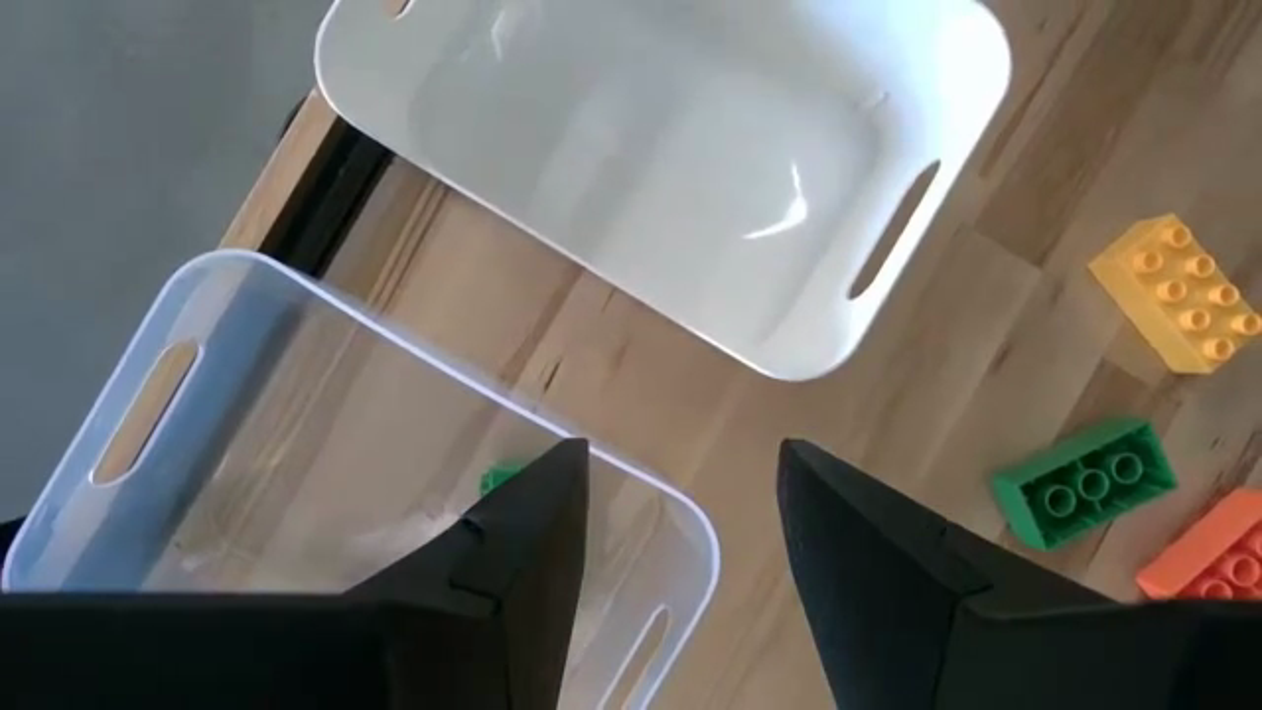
Suppose the arm on whichever side of the frame is closer handles the small orange block at (x=1158, y=275). Is that the right-side arm?
yes

To move the small orange block at (x=1158, y=275) toward the middle of the image, do I slide it right or left?
left

If you stood in front of the camera looking at it, would the green block at (x=1101, y=472) be on your right?
no

